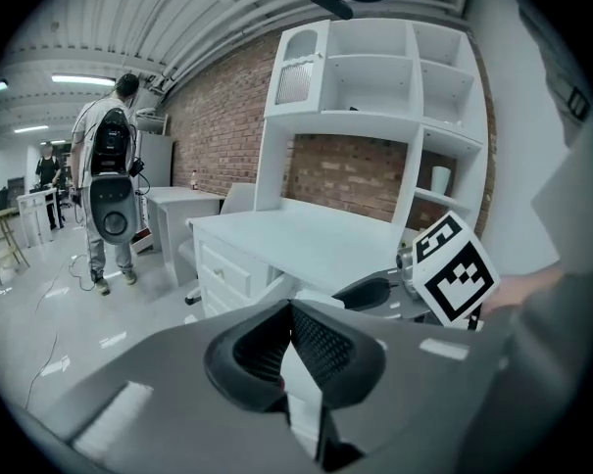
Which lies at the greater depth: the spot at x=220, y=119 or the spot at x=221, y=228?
Looks like the spot at x=220, y=119.
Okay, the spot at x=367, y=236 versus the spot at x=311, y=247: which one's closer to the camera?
Closer: the spot at x=311, y=247
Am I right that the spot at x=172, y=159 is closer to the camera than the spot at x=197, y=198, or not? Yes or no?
No
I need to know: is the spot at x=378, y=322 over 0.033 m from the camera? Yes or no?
Yes
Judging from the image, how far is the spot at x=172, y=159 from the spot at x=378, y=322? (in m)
2.962 m
